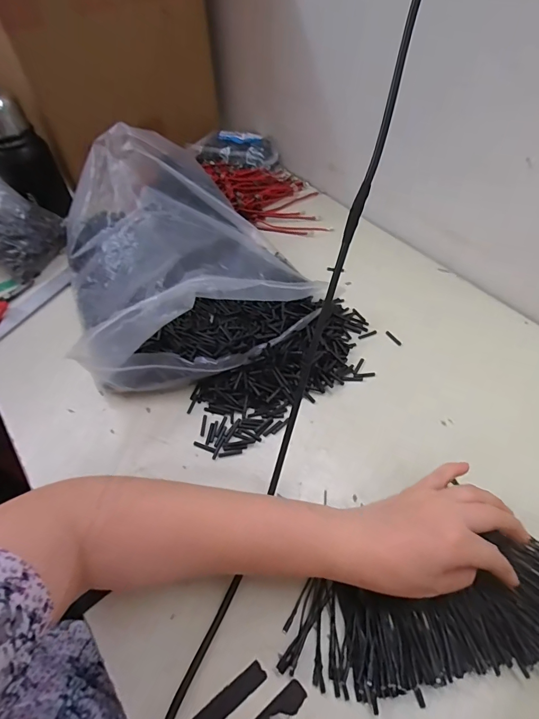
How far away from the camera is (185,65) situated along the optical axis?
0.695m

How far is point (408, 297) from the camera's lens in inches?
21.75

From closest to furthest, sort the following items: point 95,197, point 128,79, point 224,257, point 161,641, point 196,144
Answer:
point 161,641
point 224,257
point 95,197
point 128,79
point 196,144

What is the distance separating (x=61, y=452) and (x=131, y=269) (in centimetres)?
23.3

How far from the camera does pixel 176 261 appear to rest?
0.471 metres

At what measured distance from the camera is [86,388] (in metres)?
0.472

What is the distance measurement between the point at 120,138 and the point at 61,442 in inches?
16.13

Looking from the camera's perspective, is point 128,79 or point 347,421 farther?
point 128,79

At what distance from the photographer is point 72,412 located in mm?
456

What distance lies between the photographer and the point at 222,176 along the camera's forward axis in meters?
0.629

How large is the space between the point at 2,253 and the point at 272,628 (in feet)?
1.892

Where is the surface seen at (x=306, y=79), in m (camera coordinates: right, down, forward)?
(0.059, -0.445, 0.631)

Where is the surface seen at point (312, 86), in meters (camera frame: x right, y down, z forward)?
(0.069, -0.435, 0.632)

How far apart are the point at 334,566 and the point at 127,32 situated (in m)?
0.774

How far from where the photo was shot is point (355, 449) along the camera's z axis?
0.419m

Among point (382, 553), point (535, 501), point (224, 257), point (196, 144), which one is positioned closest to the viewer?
point (382, 553)

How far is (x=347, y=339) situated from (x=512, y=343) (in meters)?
0.194

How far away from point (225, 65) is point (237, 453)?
0.678 m

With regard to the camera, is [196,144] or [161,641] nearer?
[161,641]

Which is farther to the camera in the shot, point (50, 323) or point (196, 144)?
point (196, 144)

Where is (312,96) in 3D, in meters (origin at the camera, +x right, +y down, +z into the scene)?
(0.069, -0.426, 0.642)

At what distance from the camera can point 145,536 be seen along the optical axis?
27.8 centimetres

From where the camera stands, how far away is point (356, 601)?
0.329 m
